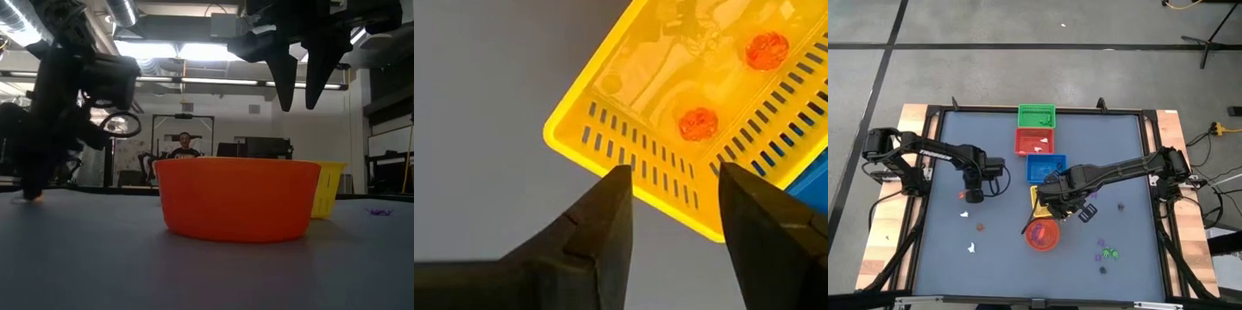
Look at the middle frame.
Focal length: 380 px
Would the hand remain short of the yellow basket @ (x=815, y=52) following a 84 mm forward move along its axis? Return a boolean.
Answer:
true
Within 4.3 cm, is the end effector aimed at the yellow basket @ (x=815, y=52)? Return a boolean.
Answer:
false
